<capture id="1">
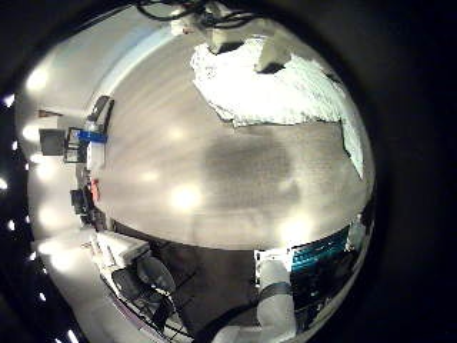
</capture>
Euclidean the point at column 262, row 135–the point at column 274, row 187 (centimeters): 12.4
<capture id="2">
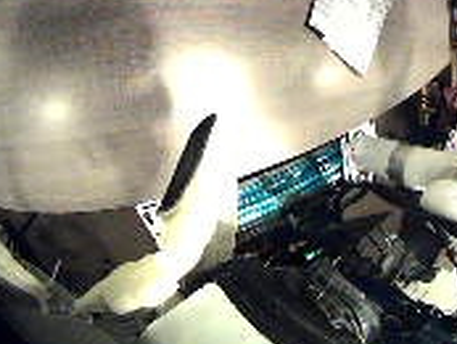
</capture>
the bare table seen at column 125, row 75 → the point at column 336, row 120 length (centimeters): 33.6
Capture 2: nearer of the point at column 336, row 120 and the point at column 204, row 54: point at column 204, row 54
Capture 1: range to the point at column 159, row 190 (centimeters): 36.3
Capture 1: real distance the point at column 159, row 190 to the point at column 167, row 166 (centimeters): 8.9
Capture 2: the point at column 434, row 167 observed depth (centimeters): 25.8
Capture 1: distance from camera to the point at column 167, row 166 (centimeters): 33.8
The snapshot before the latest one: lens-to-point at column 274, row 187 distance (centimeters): 19.3
